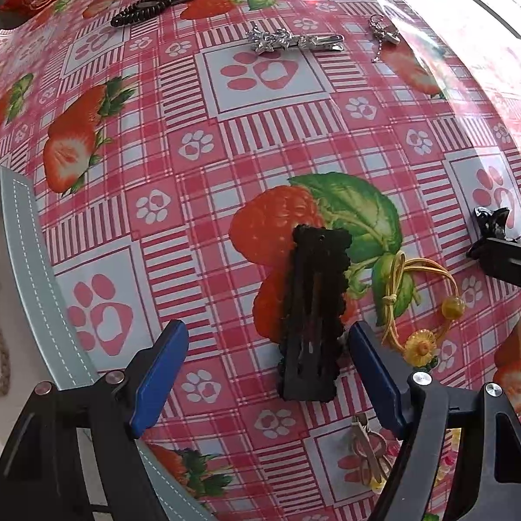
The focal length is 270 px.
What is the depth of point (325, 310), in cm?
11.4
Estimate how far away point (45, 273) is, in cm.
11.6
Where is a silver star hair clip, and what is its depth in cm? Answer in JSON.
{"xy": [293, 41], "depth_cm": 14.1}
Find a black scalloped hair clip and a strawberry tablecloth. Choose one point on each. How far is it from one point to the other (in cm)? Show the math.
Black scalloped hair clip: at (314, 317), depth ≈ 11.4 cm
Strawberry tablecloth: at (273, 139), depth ≈ 13.2 cm
Difference in the image plane ≈ 9.0 cm
Depth difference = 13.2 - 11.4 = 1.8 cm
Distance = √(difference in the image plane² + depth difference²) = √(9.0² + 1.8²) = 9.2 cm
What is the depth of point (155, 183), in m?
0.130
